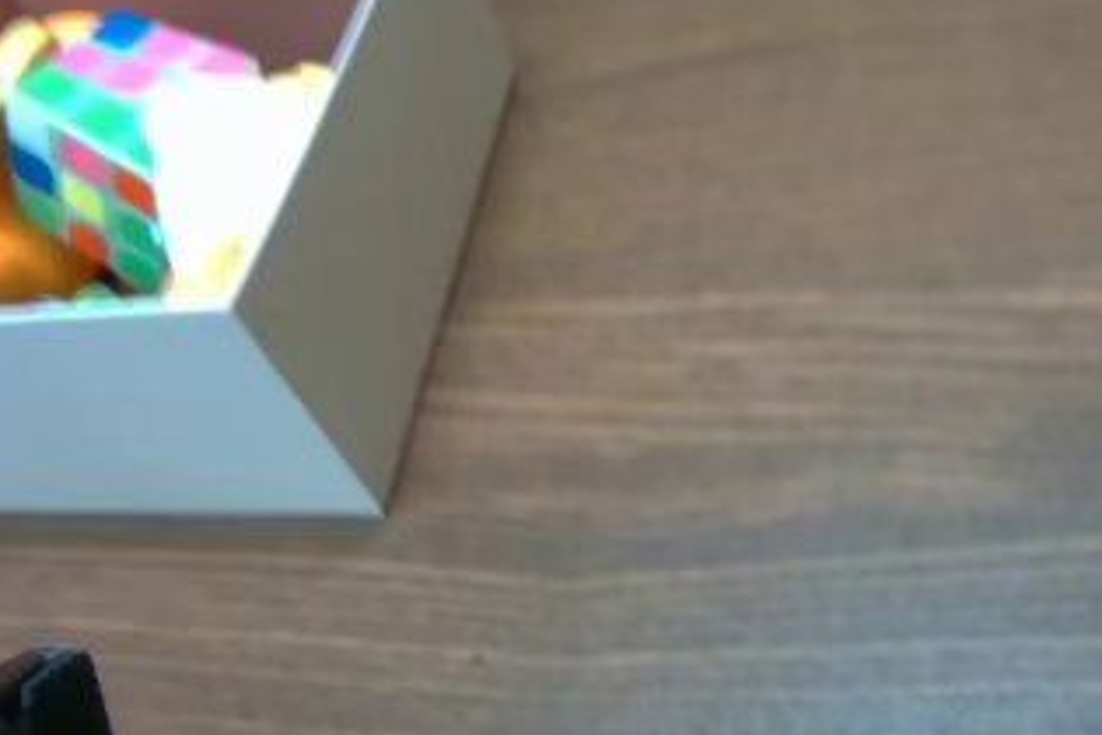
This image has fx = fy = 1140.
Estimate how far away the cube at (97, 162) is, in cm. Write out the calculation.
True size ≈ 7.3 cm
Opposite edges: (64, 239), (158, 24)
Apparent size = √((158 − 64)² + (239 − 24)²) = 235 px
Depth = focal length × true size ÷ apparent size = 1140 × 7.3 ÷ 235 = 35.4 cm
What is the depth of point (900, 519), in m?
0.28
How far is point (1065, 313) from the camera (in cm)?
30.3
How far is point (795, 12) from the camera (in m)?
0.41
